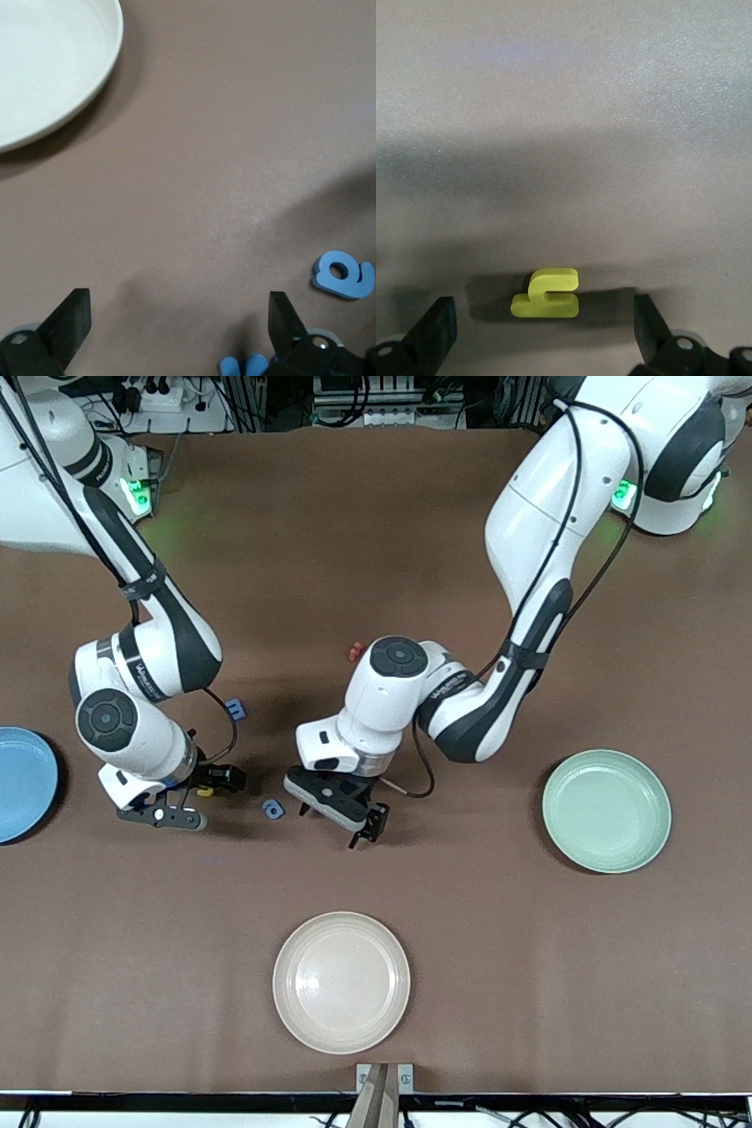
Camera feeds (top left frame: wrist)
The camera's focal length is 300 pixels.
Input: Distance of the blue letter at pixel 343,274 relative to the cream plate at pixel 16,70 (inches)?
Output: roughly 10.5 in
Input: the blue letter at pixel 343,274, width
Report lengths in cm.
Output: My estimate is 2.5 cm.
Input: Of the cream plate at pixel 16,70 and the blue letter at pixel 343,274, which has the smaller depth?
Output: It looks like the blue letter is nearer.
